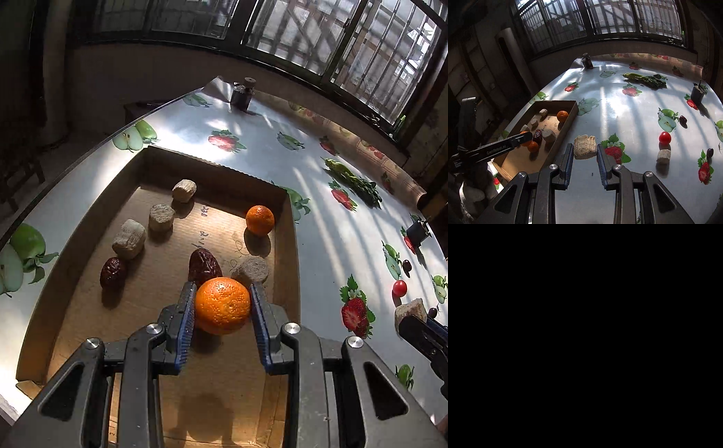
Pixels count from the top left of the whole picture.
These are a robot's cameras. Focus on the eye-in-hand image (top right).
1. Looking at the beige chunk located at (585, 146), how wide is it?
~0.026 m
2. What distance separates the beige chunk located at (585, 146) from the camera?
~0.115 m
